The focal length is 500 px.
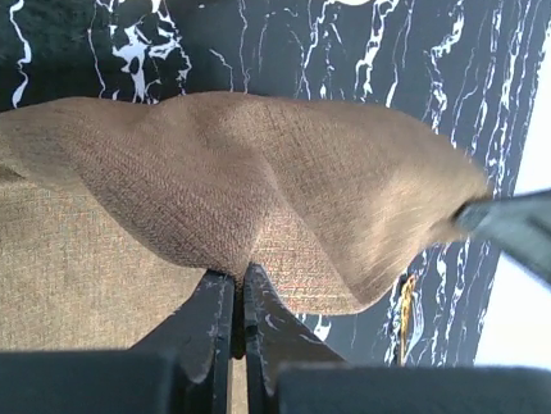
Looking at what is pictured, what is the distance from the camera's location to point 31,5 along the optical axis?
9.06 inches

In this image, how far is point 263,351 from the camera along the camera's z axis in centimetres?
7.9

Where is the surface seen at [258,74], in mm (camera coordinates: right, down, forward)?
(-12, -90, 339)

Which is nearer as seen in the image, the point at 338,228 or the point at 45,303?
the point at 338,228

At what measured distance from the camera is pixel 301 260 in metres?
0.18

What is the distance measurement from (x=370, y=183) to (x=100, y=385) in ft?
0.60

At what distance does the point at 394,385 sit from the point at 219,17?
305 millimetres

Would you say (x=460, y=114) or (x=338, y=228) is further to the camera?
(x=460, y=114)

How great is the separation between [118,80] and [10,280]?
0.393ft

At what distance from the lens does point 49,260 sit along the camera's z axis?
0.26 metres

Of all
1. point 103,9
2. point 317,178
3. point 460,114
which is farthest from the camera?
point 460,114

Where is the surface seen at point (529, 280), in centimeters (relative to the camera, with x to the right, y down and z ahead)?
(37.1, 10.7, 74.7)

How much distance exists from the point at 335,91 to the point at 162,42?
0.16m

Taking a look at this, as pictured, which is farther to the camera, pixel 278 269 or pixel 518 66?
pixel 518 66

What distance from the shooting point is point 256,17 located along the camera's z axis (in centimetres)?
32.6

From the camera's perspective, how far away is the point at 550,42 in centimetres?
68.3

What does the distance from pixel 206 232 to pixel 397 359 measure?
1.686ft

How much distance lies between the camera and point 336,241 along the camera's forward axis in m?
0.20

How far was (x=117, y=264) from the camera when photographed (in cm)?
28.0

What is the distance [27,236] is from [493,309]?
2.356 feet

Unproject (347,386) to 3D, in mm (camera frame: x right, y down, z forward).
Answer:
(5, 12, 33)

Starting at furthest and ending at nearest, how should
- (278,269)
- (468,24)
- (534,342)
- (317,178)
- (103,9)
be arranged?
(534,342)
(468,24)
(103,9)
(317,178)
(278,269)

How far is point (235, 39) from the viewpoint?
0.32 metres
